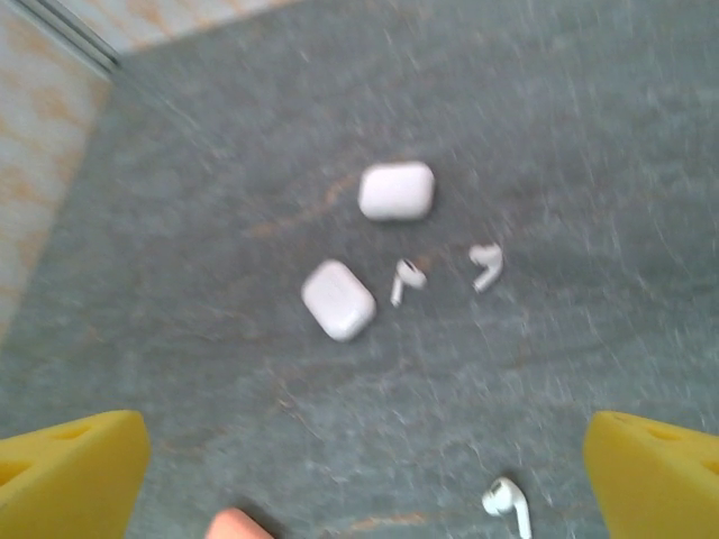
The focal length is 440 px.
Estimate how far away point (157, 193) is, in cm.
51.3
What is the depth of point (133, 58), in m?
0.668
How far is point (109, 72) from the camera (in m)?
0.736
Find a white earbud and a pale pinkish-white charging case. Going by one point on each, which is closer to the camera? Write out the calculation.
White earbud: pixel (502, 499), depth ~ 24.4 cm
Pale pinkish-white charging case: pixel (338, 300), depth ~ 32.8 cm
Compare the depths: 24.4 < 32.8
Closer to the camera: white earbud
